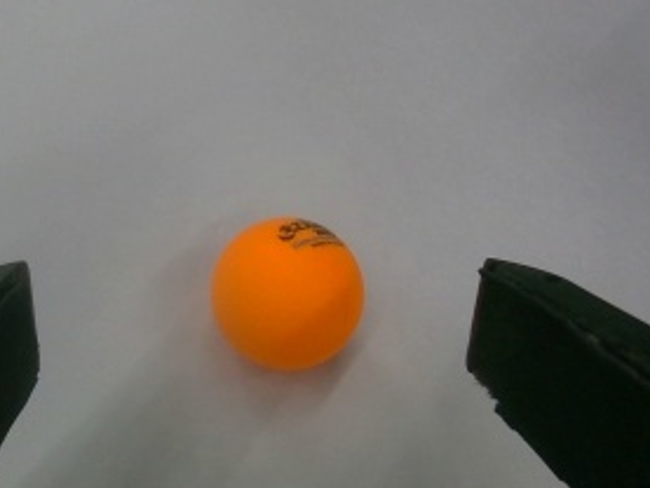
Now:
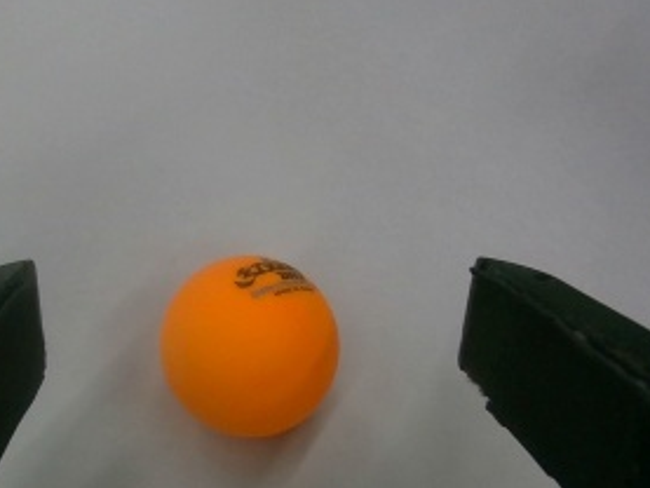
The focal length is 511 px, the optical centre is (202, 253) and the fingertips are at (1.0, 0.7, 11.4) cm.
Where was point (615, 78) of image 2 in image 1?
[620, 72]
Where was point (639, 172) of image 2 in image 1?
[640, 158]
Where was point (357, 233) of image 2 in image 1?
[378, 205]
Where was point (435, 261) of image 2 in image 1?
[448, 231]
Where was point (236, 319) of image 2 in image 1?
[278, 267]
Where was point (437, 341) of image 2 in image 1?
[450, 304]
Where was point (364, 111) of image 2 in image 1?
[383, 99]
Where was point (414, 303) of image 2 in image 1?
[429, 268]
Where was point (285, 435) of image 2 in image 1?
[316, 368]
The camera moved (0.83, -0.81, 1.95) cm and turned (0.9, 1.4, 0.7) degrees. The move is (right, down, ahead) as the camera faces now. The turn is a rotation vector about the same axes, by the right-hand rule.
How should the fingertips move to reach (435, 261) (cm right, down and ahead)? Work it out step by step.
Same point in image 1: (448, 231)
Lens distortion: small
Without the rotation = (448, 231) rotated by (-0.9, -1.4, -0.7) degrees = (432, 236)
Parallax in y = 236 − 261 = -25 px
Pixels from centre = 236 − 253 = -17 px
Depth = (focal length × move down − pixels from centre × move ahead) ÷ parallax = (511 × (-0.81) − (-17) × 1.95) ÷ (-25) = (-413.91 − (-33.15)) ÷ (-25) = -380.76 ÷ (-25) = 15.2 cm
Right of the camera = (x − centre x) × depth ÷ focal length = (435 − 202) × 15.2 ÷ 511 = 6.9 cm
Down from the camera = (y − centre y) × depth ÷ focal length = (261 − 253) × 15.2 ÷ 511 = 0.2 cm
From the fingertips = (right, down, depth) − fingertips = (6.9, 0.2, 15.2) − (1.0, 0.7, 11.4) = (5.9, -0.5, 3.8) cm
Is that point where the fingertips would close? no
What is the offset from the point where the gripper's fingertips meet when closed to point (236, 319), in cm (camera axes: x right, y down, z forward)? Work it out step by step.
Same point in image 1: (278, 267)
Lens distortion: small
Without the rotation = (278, 267) rotated by (-0.9, -1.4, -0.7) degrees = (266, 274)
Parallax in y = 274 − 319 = -45 px
Pixels from centre = 274 − 253 = 21 px
Depth = (focal length × move down − pixels from centre × move ahead) ÷ parallax = (511 × (-0.81) − 21 × 1.95) ÷ (-45) = (-413.91 − 40.95) ÷ (-45) = -454.86 ÷ (-45) = 10.1 cm
Right of the camera = (x − centre x) × depth ÷ focal length = (236 − 202) × 10.1 ÷ 511 = 0.7 cm
Down from the camera = (y − centre y) × depth ÷ focal length = (319 − 253) × 10.1 ÷ 511 = 1.3 cm
From the fingertips = (right, down, depth) − fingertips = (0.7, 1.3, 10.1) − (1.0, 0.7, 11.4) = (-0.3, 0.6, -1.3) cm
Is that point where the fingertips would close? yes
